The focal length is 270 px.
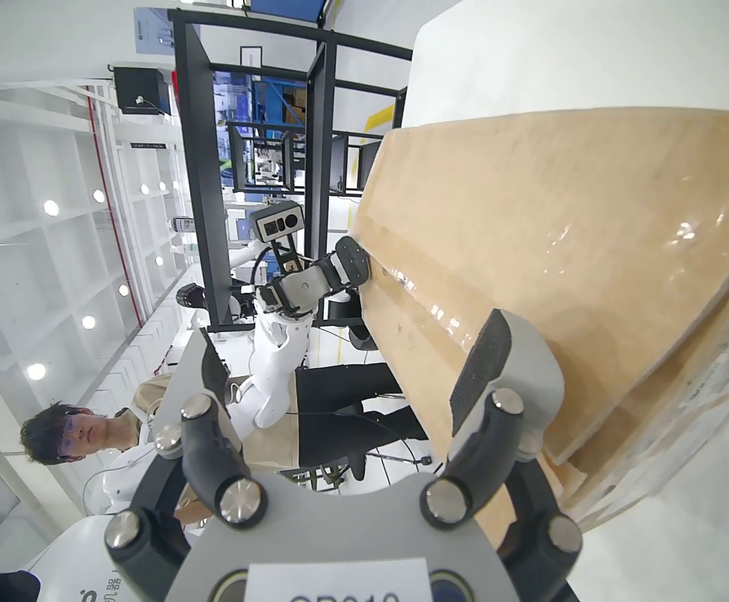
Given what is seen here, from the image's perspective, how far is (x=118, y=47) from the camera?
2288mm

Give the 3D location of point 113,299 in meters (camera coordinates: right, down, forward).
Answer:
(-4.236, 0.231, 4.452)

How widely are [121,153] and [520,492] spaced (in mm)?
6086

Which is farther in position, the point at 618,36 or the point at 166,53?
the point at 166,53

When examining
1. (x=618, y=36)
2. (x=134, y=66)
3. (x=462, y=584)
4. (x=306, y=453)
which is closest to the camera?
(x=462, y=584)

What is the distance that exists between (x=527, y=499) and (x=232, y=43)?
3698 millimetres

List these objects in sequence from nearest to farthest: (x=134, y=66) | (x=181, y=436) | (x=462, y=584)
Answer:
(x=462, y=584), (x=181, y=436), (x=134, y=66)

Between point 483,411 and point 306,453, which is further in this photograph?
point 306,453

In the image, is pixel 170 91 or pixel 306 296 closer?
pixel 306 296

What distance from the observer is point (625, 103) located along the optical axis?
21.9 centimetres

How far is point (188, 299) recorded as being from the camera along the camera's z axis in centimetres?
160.3

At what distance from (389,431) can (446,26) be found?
3.870ft

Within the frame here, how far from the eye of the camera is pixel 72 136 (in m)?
3.560

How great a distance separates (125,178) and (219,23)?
532.8 centimetres

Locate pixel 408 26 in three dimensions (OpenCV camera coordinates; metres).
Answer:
(0.268, -1.582, 1.615)

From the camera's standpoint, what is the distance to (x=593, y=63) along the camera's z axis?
24.0 cm

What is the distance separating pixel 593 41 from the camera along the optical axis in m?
0.236

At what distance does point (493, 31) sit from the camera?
35.3 cm

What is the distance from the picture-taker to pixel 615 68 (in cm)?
22.2

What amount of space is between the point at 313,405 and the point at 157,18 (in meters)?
3.637

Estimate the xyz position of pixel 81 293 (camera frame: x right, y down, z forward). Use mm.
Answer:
(-4133, 110, 3769)

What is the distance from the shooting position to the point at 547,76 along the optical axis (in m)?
0.288

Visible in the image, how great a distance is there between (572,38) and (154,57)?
361.6 centimetres
